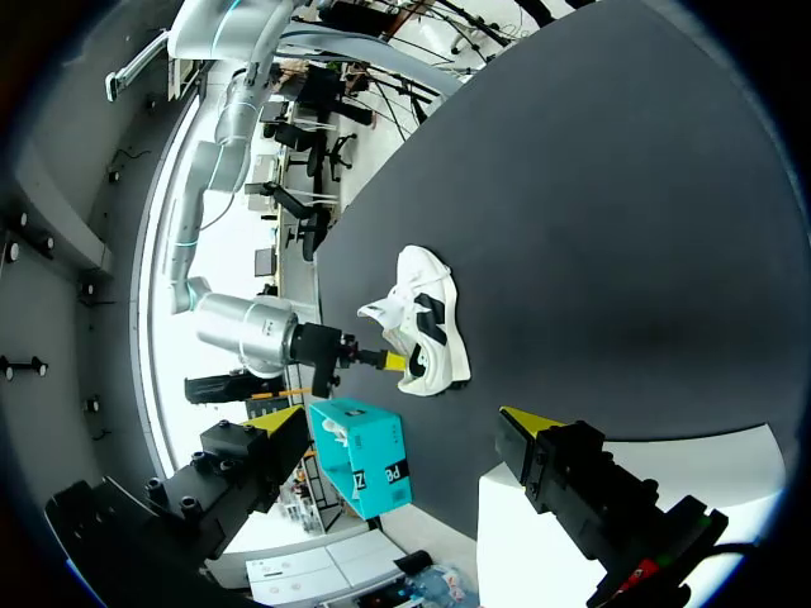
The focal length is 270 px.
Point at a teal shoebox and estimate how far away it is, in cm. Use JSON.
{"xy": [368, 469], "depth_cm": 58.8}
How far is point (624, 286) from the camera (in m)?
0.239
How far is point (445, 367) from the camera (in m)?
0.445
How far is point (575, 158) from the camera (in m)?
0.266
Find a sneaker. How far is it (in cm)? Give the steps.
Pixel: (415, 316)
Endpoints: (397, 279), (454, 382)
Apparent span = sqrt((454 - 397)**2 + (382 - 279)**2) = 118 px
Actual span ~ 21.4 cm
Depth = focal length * actual span / apparent span = 270 * 21.4 / 118 = 49.0 cm
